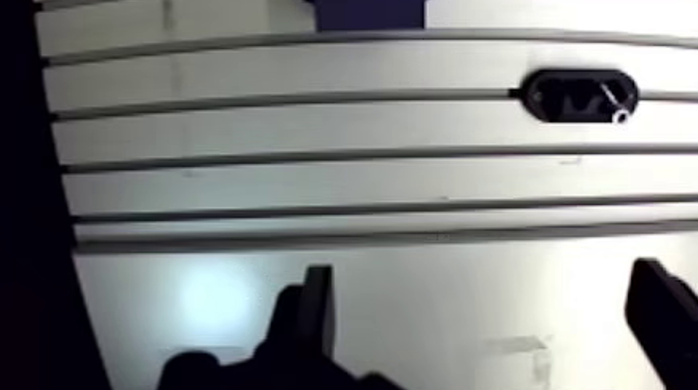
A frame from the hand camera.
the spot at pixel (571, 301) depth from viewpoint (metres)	0.560
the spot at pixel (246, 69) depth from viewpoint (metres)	0.486
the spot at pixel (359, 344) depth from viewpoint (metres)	0.575
